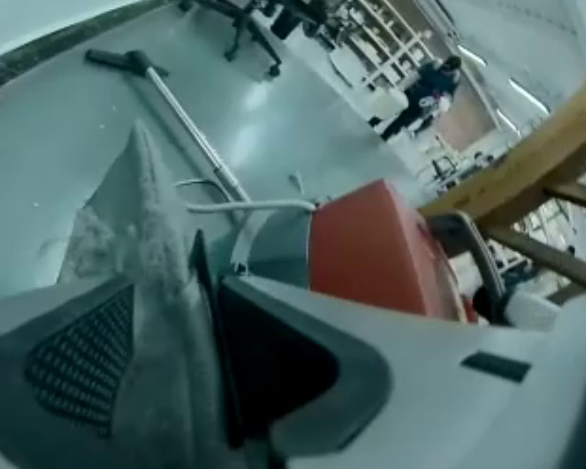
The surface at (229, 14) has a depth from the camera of 1191 millimetres.
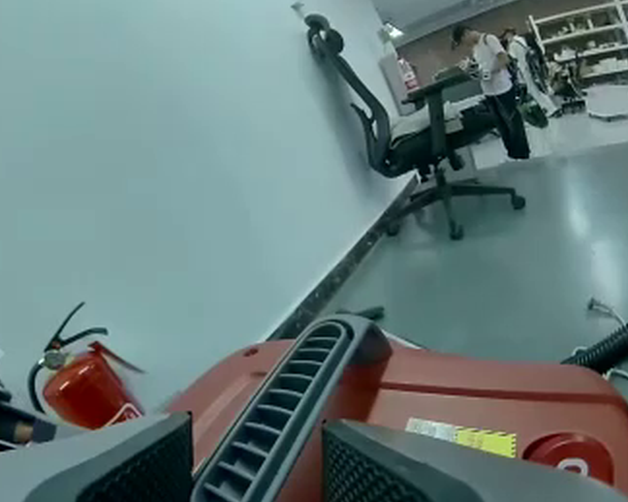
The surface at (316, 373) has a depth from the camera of 117 millimetres.
